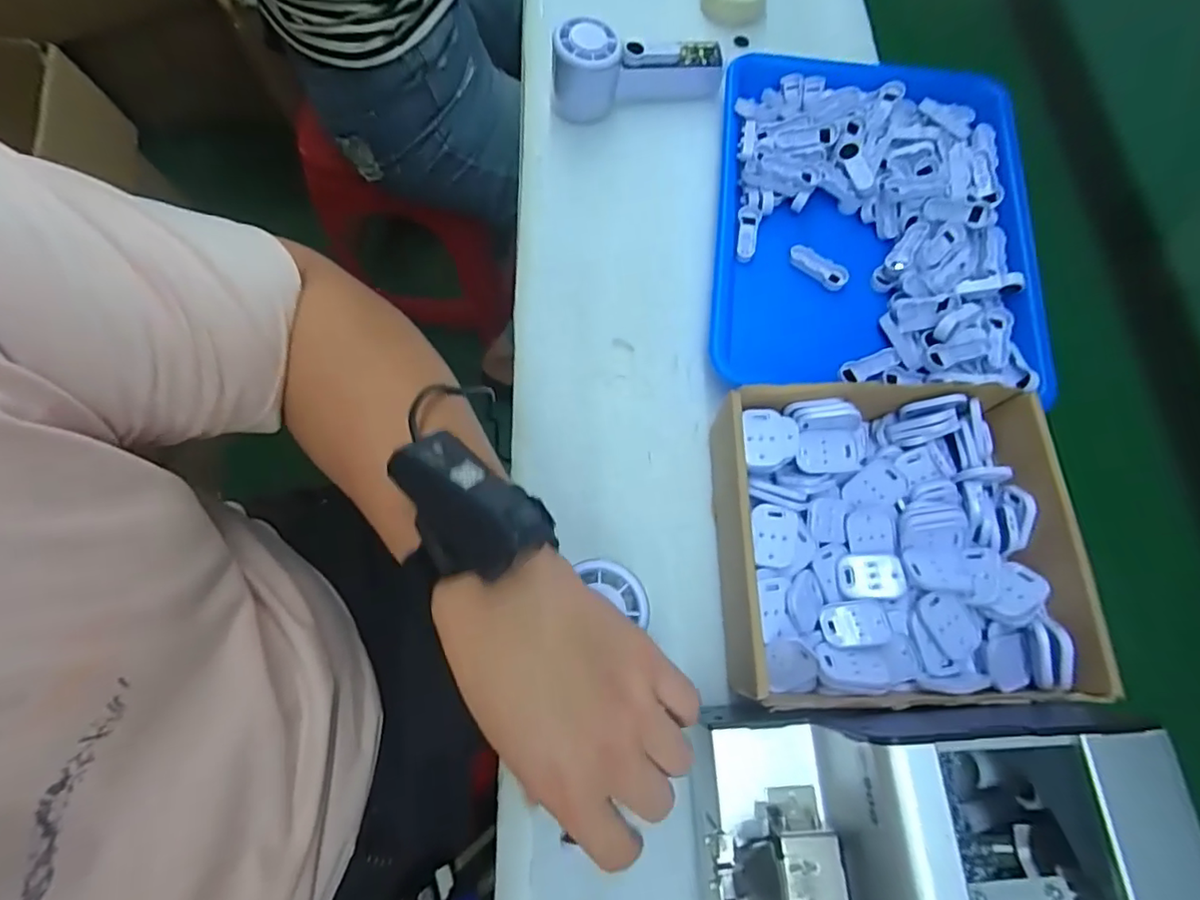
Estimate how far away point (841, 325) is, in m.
0.44
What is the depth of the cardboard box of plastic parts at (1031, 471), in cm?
35.3
